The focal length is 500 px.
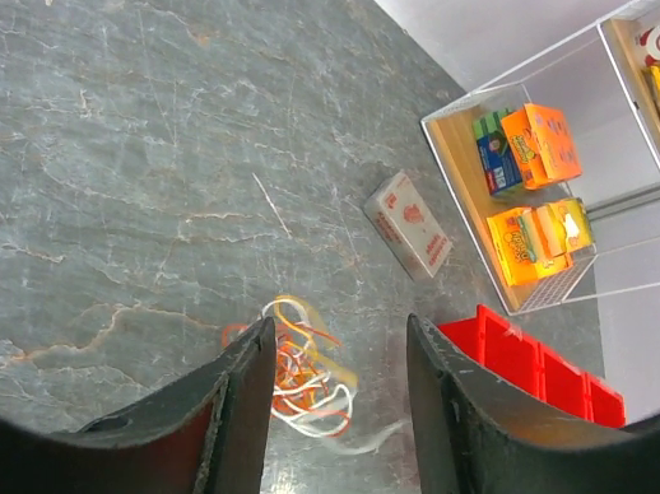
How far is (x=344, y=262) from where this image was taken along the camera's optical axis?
20.05 inches

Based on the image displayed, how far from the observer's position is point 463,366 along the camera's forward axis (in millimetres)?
103

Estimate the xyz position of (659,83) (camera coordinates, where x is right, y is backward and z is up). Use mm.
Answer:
(362, -538, 180)

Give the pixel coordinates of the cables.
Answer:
[301,371]

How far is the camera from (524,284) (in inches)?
28.23

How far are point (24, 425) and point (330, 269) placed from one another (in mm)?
282

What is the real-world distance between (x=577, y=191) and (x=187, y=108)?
2.856 feet

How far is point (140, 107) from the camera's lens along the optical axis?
16.05 inches

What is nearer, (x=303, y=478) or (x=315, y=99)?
(x=303, y=478)

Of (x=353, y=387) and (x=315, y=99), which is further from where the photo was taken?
(x=315, y=99)

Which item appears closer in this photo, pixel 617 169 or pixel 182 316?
pixel 182 316

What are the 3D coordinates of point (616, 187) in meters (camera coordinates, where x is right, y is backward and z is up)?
(0.587, -1.004, 0.122)

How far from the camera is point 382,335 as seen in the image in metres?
0.51

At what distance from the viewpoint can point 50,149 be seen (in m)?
0.35

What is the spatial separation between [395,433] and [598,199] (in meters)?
0.80

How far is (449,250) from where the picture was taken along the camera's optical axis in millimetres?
594

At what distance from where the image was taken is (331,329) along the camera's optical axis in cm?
47.2
